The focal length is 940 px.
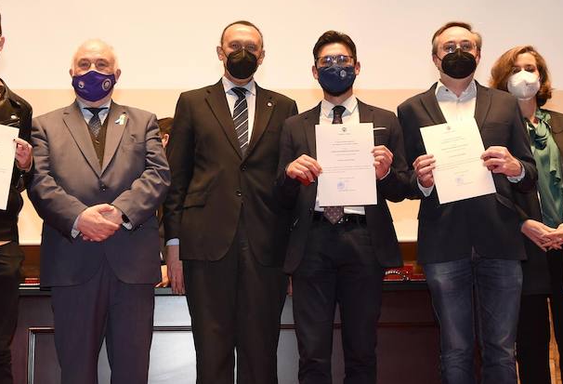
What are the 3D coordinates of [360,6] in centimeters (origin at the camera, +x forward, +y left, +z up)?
(518, -44, 103)

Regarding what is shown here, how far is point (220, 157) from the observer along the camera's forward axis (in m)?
3.35

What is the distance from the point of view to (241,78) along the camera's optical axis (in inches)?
134

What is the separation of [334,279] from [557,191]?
36.2 inches

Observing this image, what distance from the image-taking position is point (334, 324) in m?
3.68

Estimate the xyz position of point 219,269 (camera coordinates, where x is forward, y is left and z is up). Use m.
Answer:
(3.30, 0.21, -0.26)

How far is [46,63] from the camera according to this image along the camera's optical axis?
5.06 meters

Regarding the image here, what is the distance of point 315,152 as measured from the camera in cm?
326

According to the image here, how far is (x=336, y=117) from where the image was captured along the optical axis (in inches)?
131

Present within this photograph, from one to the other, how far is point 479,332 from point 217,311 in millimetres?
901

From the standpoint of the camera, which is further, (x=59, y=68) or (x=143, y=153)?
(x=59, y=68)

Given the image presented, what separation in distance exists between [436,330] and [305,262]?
0.74 m

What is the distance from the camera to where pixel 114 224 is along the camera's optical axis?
3.12m

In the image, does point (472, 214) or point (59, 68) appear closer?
point (472, 214)

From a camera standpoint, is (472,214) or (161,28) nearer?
(472,214)

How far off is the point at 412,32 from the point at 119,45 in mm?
1614

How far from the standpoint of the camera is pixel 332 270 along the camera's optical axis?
3.25m

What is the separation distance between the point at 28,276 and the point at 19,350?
2.17 m

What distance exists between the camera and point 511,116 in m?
3.28

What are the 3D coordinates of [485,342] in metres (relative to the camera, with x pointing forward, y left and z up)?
(3.24, -0.69, -0.51)

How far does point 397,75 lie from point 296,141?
1.97m
